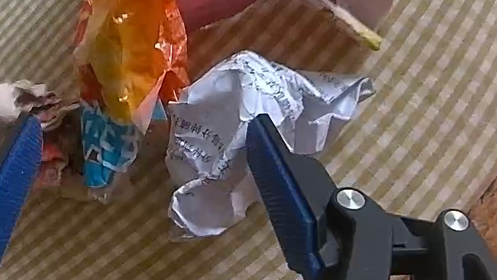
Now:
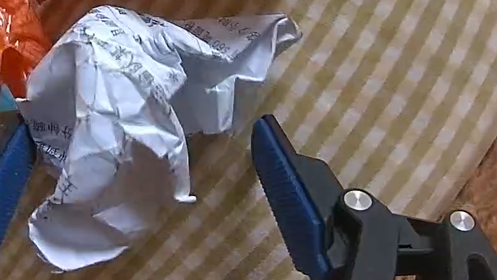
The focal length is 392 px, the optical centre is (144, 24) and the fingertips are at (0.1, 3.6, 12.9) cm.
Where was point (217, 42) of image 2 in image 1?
[319, 88]
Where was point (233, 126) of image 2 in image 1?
[323, 149]
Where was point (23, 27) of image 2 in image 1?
[180, 56]
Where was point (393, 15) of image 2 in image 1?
[436, 86]
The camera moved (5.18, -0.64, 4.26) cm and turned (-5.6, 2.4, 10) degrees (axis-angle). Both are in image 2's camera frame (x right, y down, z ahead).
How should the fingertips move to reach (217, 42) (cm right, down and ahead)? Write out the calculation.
In image 1: (319, 88)
Lens distortion: too large to triangulate
Estimated depth ≈ 11.3 cm
Right of the camera = (x − centre x) × depth / focal length = (217 − 144) × 11.3 / 392 = 2.1 cm
Down from the camera = (y − centre y) × depth / focal length = (42 − 24) × 11.3 / 392 = 0.5 cm
Offset = (right, down, depth) − fingertips = (2.1, 0.5, 11.3) − (0.1, 3.6, 12.9) = (2.0, -3.1, -1.6) cm
Would the fingertips close on that exact spot? no
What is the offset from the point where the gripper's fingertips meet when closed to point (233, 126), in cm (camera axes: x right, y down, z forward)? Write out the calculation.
In image 1: (323, 149)
Lens distortion: too large to triangulate
Estimated depth ≈ 12.7 cm
Right of the camera ≈ 3.0 cm
Down from the camera ≈ 3.5 cm
Offset = (right, down, depth) − fingertips = (3.0, 3.5, 12.7) − (0.1, 3.6, 12.9) = (2.9, -0.1, -0.2) cm
Would the fingertips close on that exact spot? maybe
